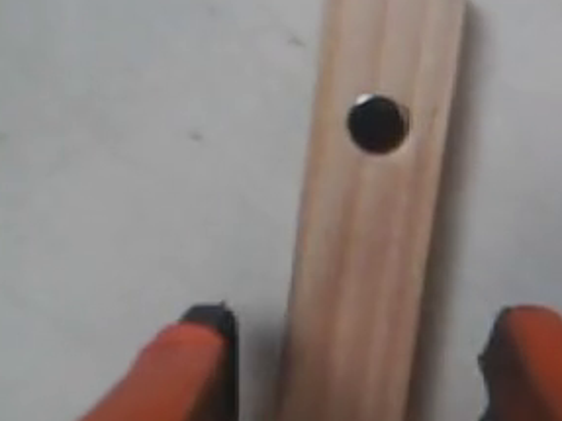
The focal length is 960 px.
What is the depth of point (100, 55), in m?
0.122
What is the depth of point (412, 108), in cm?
11.6
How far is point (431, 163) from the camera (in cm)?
11.6
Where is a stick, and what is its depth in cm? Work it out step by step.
Location: (392, 38)
Edges: (289, 303), (418, 319)
Apparent span = √((418 − 289)² + (319 − 303)²) = 130 px
Real span ≈ 1.6 cm
Depth = focal length × real span / apparent span = 960 × 1.6 / 130 = 11.8 cm
